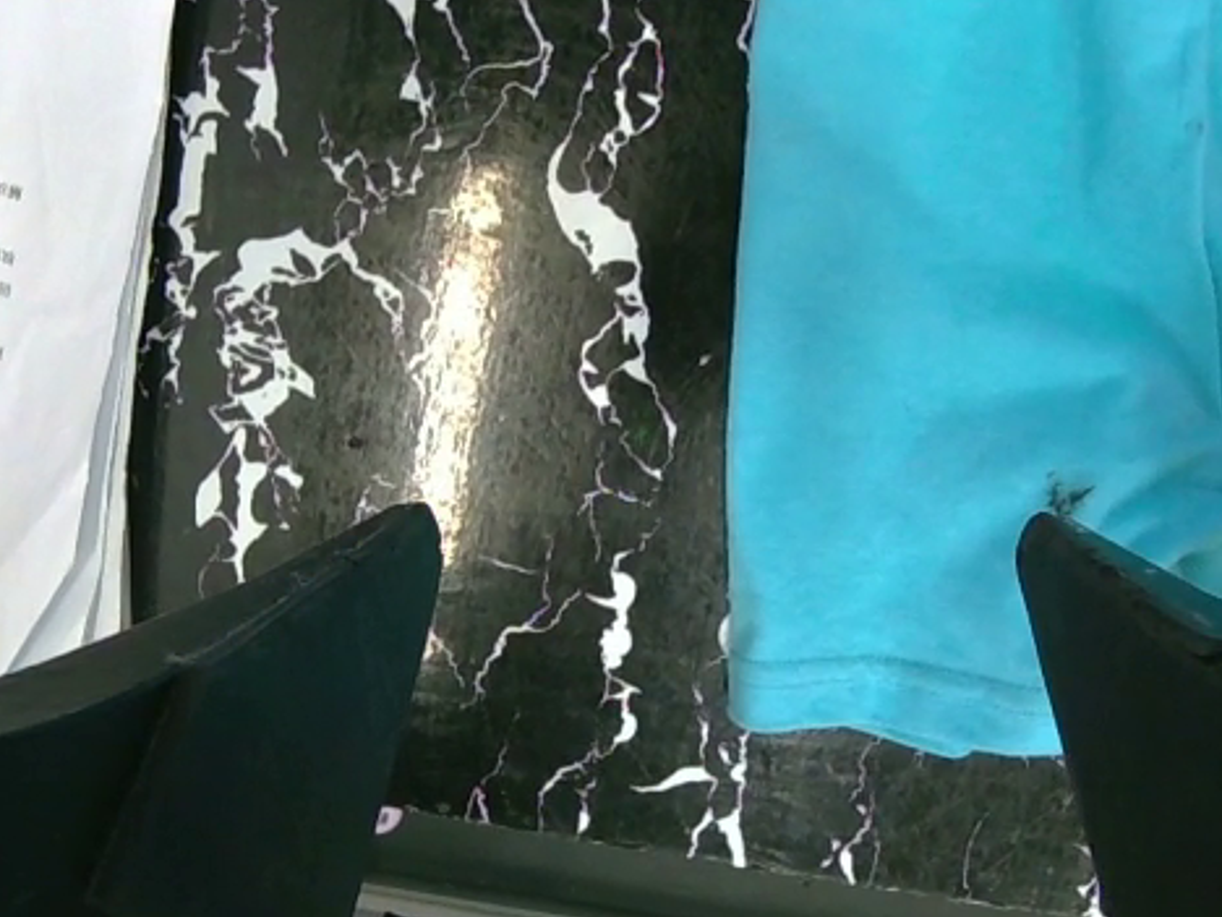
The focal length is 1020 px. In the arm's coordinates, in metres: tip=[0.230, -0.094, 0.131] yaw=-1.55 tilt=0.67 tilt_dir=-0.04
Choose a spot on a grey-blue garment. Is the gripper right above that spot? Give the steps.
Grey-blue garment: at (1142, 71)
Going straight down, the gripper lands at: (711, 395)
Gap right in the image ≈ 0.103 m
Gap up in the image ≈ 0.083 m
Image right, in the arm's axes = (cos(yaw), sin(yaw)) = (cos(-1.55), sin(-1.55)) = (0.021, -1.000)
Image up, in the arm's axes = (-sin(yaw), cos(yaw)) = (1.000, 0.021)
Move = gap right × image right + gap up × image up = 0.103 × (0.021, -1.000) + 0.083 × (1.000, 0.021) = (0.085, -0.101) m
New position = tip + move = (0.230, -0.094) + (0.085, -0.101) = (0.315, -0.195) m
Distance to move = √(0.085² + (-0.101)²) = 0.132 m
Lined up (within 0.02 m)? 0.132 ≥ 0.02, so no
